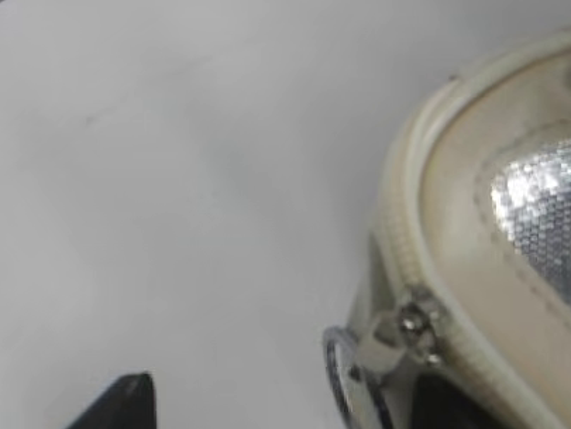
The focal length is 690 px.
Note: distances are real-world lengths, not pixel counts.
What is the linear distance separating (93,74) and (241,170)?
8.2 cm

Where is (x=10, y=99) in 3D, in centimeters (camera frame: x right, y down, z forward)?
(-11.6, -4.9, 29.4)

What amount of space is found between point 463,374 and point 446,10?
9.49 inches

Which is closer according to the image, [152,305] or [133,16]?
[152,305]

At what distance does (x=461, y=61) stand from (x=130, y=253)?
6.05 inches

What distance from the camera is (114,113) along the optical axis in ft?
0.941

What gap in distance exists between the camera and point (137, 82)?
29.4 centimetres

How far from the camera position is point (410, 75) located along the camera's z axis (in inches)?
11.27

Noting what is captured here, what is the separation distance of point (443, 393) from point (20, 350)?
0.602 ft

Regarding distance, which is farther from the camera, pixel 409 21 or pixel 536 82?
pixel 409 21

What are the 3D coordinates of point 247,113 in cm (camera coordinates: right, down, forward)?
(-1.6, -4.1, 28.3)

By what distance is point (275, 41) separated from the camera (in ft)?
0.980

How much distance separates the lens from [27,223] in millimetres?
265

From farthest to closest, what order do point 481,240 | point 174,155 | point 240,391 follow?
point 174,155
point 240,391
point 481,240

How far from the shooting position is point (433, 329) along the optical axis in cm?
8.9

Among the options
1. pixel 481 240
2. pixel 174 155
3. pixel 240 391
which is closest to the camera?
pixel 481 240

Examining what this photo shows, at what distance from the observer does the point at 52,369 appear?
9.39 inches

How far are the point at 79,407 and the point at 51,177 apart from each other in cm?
9.3

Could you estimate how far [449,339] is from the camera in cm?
8.9

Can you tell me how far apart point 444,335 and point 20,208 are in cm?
21.9

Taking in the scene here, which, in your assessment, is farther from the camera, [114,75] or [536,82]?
[114,75]

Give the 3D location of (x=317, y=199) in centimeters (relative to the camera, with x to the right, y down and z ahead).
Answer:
(1.2, -0.6, 26.3)

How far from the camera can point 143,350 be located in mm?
240
